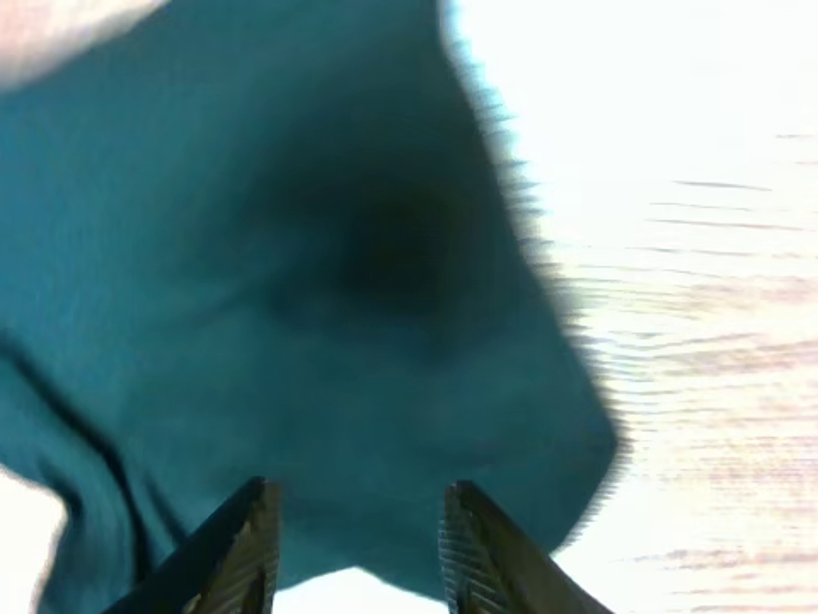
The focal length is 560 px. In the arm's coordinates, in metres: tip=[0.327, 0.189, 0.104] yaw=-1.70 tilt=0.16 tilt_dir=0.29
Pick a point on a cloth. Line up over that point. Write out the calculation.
Cloth: at (176, 273)
Spot straight below the gripper: (379, 320)
Error right in the image ≈ -0.073 m
Error up in the image ≈ 0.016 m
Image right, in the arm's axes = (cos(yaw), sin(yaw)) = (cos(-1.70), sin(-1.70)) = (-0.129, -0.992)
Image up, in the arm's axes = (-sin(yaw), cos(yaw)) = (0.992, -0.129)
Move = error right × image right + error up × image up = -0.073 × (-0.129, -0.992) + 0.016 × (0.992, -0.129) = (0.025, 0.070) m
Target = tip + move = (0.327, 0.189) + (0.025, 0.070) = (0.352, 0.259) m
Length of the move = √(0.025² + 0.070²) = 0.074 m
Already lined up (within 0.02 m)? 0.074 ≥ 0.02, so no
